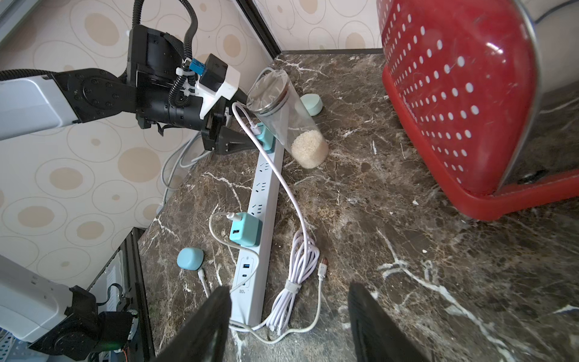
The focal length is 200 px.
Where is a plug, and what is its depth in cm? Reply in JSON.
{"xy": [244, 234], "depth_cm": 29.8}
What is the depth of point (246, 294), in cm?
29.8
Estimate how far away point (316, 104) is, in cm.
41.6
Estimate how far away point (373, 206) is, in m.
0.288
